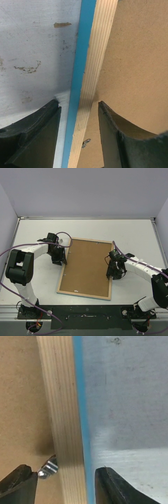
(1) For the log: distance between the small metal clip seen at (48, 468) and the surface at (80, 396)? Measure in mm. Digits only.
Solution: 51
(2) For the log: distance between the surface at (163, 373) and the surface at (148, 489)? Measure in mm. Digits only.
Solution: 80
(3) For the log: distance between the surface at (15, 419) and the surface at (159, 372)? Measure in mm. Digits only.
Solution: 74
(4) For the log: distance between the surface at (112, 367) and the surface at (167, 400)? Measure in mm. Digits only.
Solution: 32
